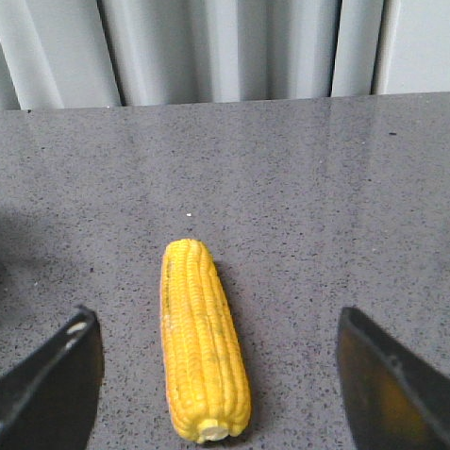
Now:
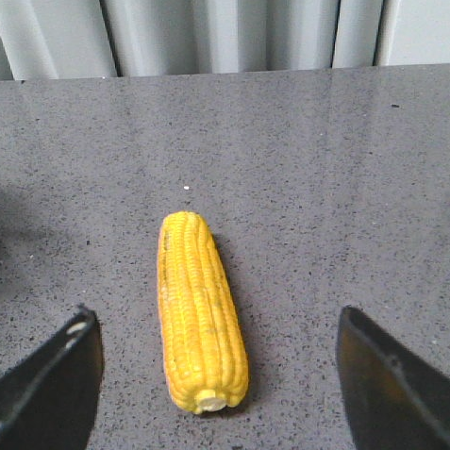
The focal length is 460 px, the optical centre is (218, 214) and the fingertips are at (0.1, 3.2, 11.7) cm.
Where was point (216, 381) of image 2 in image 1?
[218, 410]
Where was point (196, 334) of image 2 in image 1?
[198, 363]
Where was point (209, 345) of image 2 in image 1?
[212, 374]
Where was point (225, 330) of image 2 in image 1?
[227, 358]
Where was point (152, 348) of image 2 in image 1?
[154, 376]
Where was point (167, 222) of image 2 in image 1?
[170, 249]
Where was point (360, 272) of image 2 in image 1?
[361, 299]
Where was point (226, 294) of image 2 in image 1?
[228, 322]
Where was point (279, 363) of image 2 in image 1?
[281, 392]
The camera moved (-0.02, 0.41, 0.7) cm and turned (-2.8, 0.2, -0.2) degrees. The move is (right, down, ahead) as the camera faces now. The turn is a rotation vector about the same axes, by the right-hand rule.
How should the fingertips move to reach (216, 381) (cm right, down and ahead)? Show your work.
Same point in image 1: (218, 410)
Lens distortion: small
Corrected for the turn = (218, 410) rotated by (2.8, -0.2, 0.2) degrees = (216, 384)
Disparity in y = 384 − 381 = 3 px, too small to triangulate
Estimated depth ≈ 25.8 cm
Right of the camera = (x − centre x) × depth / focal length = (216 − 218) × 25.8 / 460 = -0.1 cm
Down from the camera = (y − centre y) × depth / focal length = (381 − 214) × 25.8 / 460 = 9.4 cm
From the fingertips = (right, down, depth) − fingertips = (-0.1, 9.4, 25.8) − (0.1, 3.2, 11.7) = (-0.2, 6.2, 14.1) cm
Would the fingertips close on that exact spot? no
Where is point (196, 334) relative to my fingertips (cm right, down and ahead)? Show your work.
Same point in image 1: (198, 363)
Lens distortion: small
Corrected for the turn = (198, 363) rotated by (2.8, -0.2, 0.2) degrees = (196, 338)
Disparity in y = 338 − 334 = 4 px, too small to triangulate
Estimated depth ≈ 27.3 cm
Right of the camera = (x − centre x) × depth / focal length = (196 − 218) × 27.3 / 460 = -1.3 cm
Down from the camera = (y − centre y) × depth / focal length = (334 − 214) × 27.3 / 460 = 7.1 cm
From the fingertips = (right, down, depth) − fingertips = (-1.3, 7.1, 27.3) − (0.1, 3.2, 11.7) = (-1.4, 3.9, 15.6) cm
Would the fingertips close on that exact spot? no
